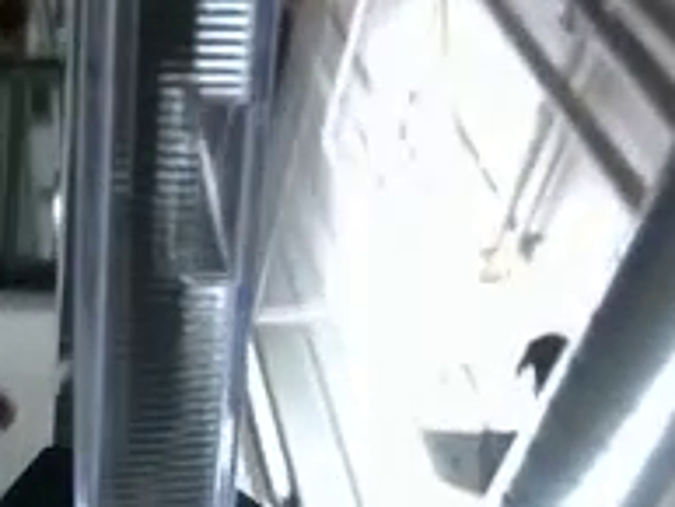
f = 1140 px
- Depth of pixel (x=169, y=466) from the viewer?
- approximately 69 mm
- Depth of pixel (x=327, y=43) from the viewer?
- approximately 5273 mm
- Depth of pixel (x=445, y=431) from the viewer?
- approximately 3724 mm
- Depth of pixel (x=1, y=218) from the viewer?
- approximately 5330 mm
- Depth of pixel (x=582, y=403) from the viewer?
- approximately 2646 mm
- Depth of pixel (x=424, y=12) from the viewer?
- approximately 4551 mm
